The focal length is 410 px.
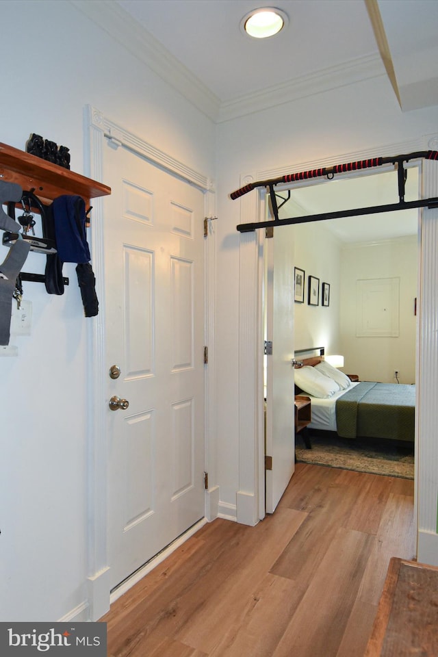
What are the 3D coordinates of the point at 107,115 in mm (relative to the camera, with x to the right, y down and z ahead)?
(-496, -951, 1812)

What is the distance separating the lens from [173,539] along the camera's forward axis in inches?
90.0

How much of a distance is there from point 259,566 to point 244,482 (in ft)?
1.74

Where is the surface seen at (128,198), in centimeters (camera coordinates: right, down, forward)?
(-44, -62, 195)

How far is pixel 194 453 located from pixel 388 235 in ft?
17.6

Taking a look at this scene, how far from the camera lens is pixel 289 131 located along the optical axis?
2.46m

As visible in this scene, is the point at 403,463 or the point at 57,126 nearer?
the point at 57,126

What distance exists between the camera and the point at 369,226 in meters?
5.86

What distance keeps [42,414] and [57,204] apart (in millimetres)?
781

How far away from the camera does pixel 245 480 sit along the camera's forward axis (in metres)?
2.58

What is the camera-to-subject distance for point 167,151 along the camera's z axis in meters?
2.21

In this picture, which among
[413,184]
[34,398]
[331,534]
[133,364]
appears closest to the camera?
[34,398]

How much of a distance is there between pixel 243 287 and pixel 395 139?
1155 millimetres

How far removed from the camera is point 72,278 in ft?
5.37

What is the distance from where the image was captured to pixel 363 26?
6.29 feet

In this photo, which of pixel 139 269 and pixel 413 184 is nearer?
pixel 139 269

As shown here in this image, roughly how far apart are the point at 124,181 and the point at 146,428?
3.99ft

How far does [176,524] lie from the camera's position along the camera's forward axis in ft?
7.58

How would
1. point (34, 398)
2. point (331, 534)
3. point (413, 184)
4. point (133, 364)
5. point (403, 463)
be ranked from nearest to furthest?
point (34, 398), point (133, 364), point (331, 534), point (403, 463), point (413, 184)

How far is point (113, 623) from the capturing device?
1.71 m

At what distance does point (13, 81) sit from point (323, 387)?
12.4 feet

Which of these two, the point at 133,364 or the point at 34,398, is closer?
the point at 34,398

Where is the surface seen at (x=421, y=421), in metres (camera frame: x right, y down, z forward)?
(1.04, 0.48, 2.09)
